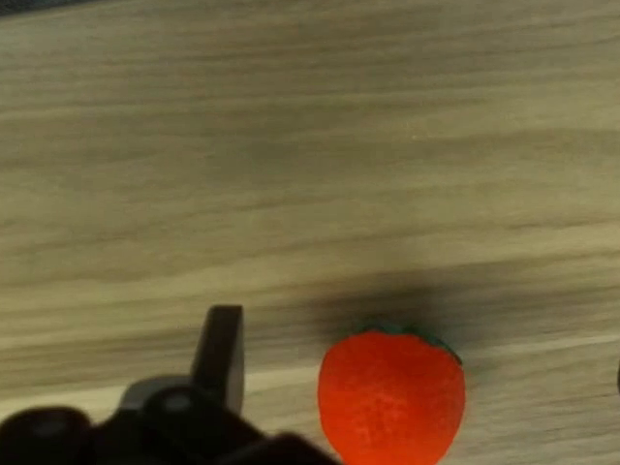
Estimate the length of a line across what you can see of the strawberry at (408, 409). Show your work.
True size ≈ 4.2 cm
Edge pixels: (317, 402), (463, 414)
Apparent size = √((463 - 317)² + (414 - 402)²) = 146 px
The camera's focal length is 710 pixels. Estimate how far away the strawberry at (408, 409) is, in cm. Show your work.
Distance from the camera = focal length × true size / apparent size = 710 × 4.2 / 146 = 20.4 cm
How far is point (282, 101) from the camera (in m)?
0.206
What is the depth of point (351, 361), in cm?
20.6
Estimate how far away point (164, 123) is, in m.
0.208
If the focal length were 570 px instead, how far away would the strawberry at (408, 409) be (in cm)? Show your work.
Distance from the camera = focal length × true size / apparent size = 570 × 4.2 / 146 = 16.4 cm
